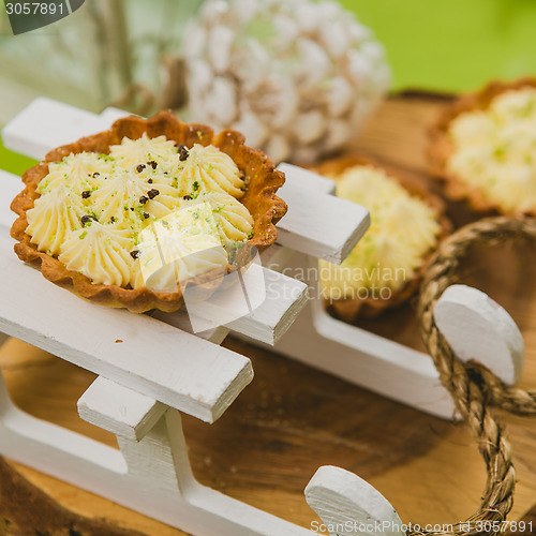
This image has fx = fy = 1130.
If I'm looking through this camera, how far away is the golden pastry crust at (x=180, y=135) in cm?
Answer: 43.9cm
If I'm looking through this camera, how far away is the cream dessert at (x=137, y=209) in cm?
Answer: 40.4cm
If I'm looking through this camera, how far away is the surface at (x=226, y=207) in cm?
Answer: 40.4cm
If I'm looking through this camera, how far away is the piped cream swirl at (x=100, y=253) in cm?
Answer: 39.1cm
If I'm looking through this camera, how far away is the white wooden knob at (x=480, y=331) in cm?
Answer: 43.3cm
If I'm looking through this camera, how far away is the surface at (x=136, y=189) in cm?
Answer: 40.5cm
Please report the distance between the lens and the surface at (x=318, y=14). Answer in cm.
Answer: 60.8cm
